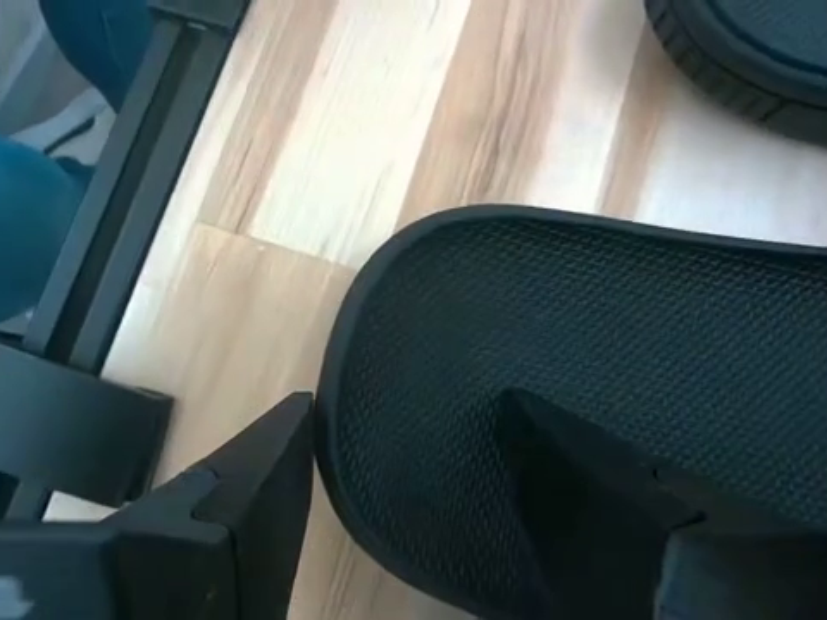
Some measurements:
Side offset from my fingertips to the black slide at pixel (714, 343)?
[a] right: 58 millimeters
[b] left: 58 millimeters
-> a
